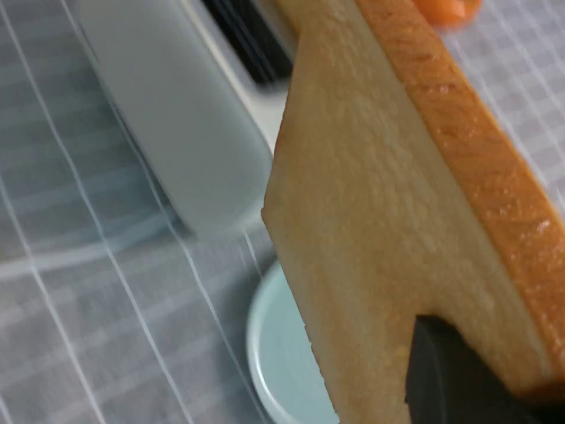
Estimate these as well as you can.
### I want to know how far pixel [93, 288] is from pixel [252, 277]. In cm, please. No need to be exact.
Estimated: 12 cm.

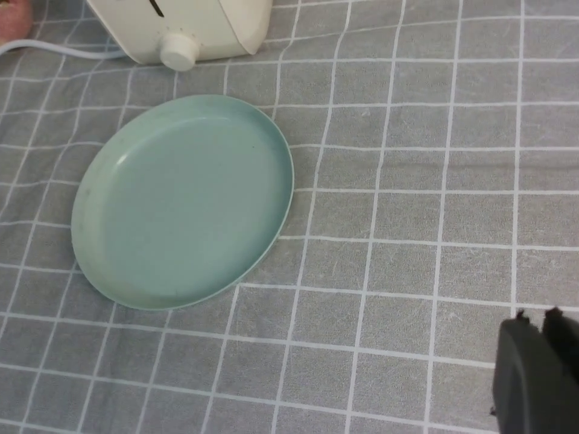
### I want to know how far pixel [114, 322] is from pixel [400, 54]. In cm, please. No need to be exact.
Estimated: 32 cm.

